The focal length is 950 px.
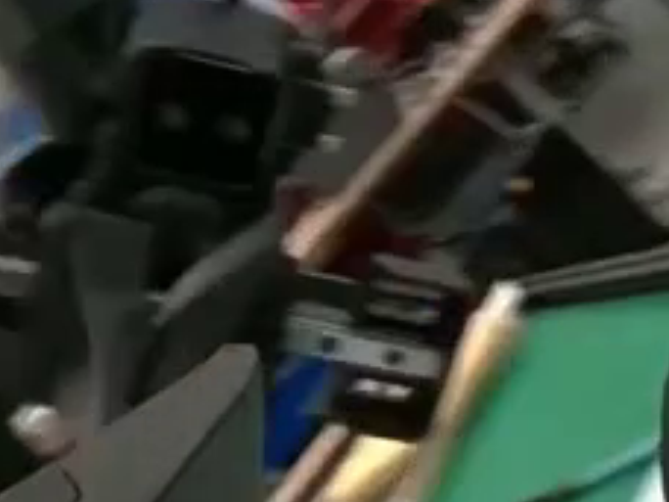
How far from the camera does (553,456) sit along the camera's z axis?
556 mm

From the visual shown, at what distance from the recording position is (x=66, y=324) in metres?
0.26

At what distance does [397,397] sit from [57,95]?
15.4 cm

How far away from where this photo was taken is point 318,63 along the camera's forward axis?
286 millimetres

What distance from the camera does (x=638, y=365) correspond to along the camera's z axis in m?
0.55

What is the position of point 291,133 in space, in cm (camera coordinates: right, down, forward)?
(-1.2, -3.5, 28.3)

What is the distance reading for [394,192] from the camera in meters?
3.86

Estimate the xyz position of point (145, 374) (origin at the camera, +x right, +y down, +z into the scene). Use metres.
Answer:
(-0.046, 0.030, 0.234)

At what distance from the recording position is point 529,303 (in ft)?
2.48

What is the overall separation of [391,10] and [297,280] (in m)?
4.79

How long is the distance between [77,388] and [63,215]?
4.7cm

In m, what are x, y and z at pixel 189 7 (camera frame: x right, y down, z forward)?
(-0.043, -0.072, 0.280)

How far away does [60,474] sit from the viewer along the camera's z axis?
2.84 inches

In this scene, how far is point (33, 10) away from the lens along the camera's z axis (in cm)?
31.5

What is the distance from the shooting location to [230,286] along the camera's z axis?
25.8cm

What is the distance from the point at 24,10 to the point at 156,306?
12.5 cm
